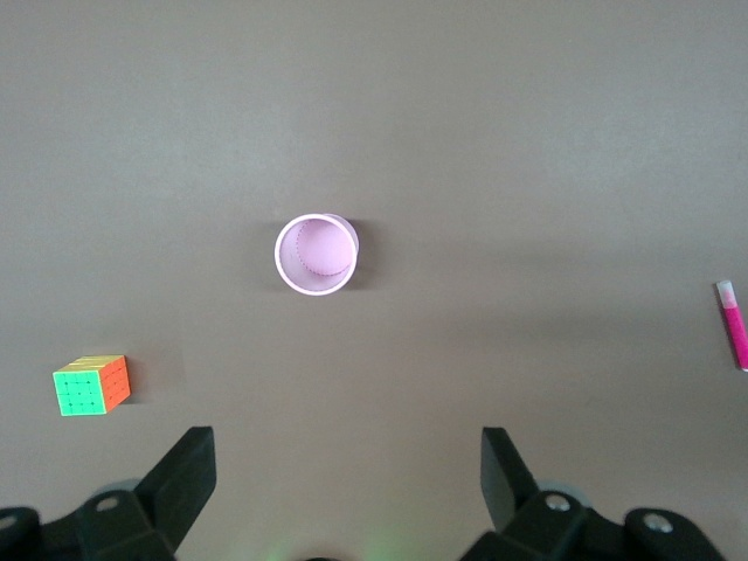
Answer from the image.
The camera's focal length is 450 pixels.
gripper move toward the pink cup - Left by 66 millimetres; up by 77 millimetres; forward by 426 millimetres
